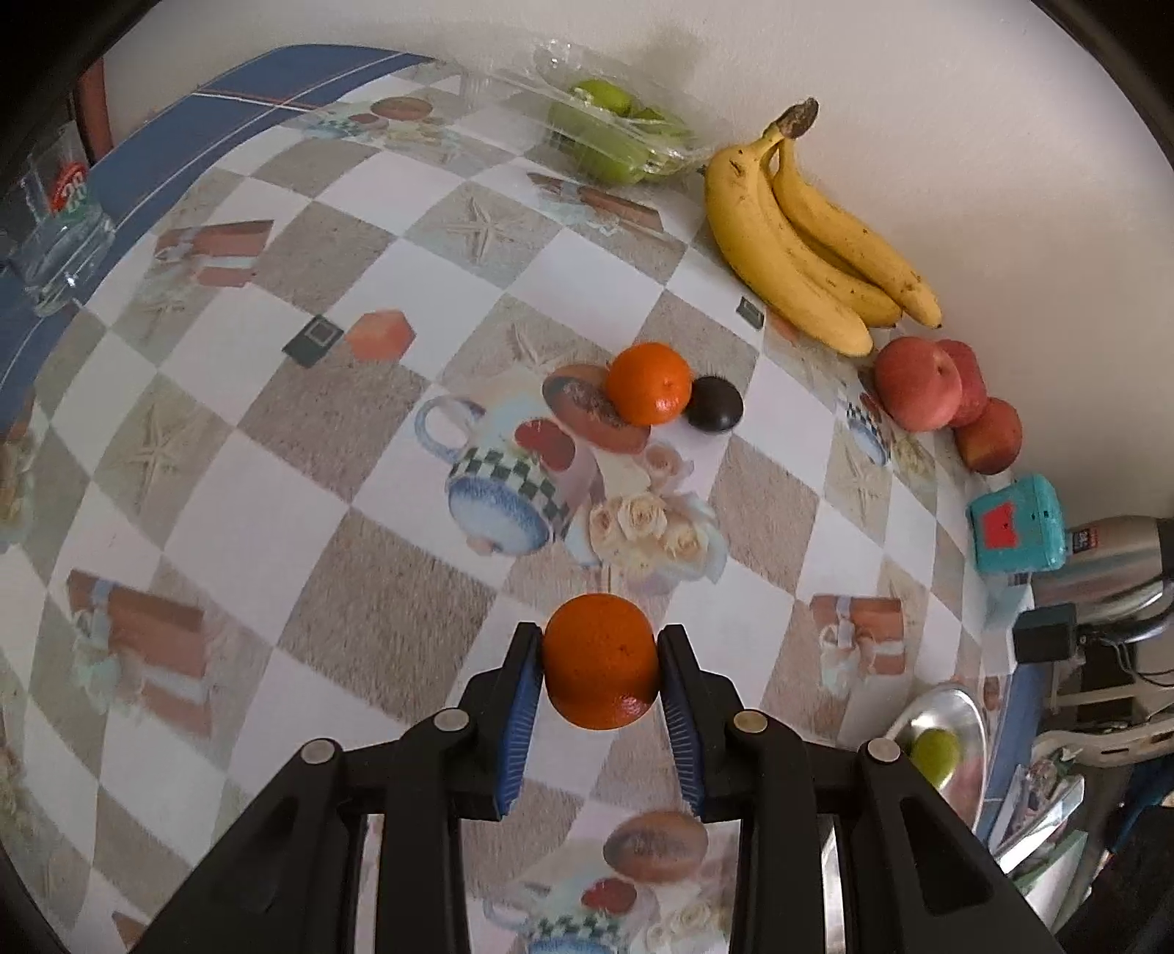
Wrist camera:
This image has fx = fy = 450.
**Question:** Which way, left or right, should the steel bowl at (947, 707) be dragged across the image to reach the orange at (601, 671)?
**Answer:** Left

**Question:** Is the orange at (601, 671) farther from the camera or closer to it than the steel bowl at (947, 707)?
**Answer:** Closer

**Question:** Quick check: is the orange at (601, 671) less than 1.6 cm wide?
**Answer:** No

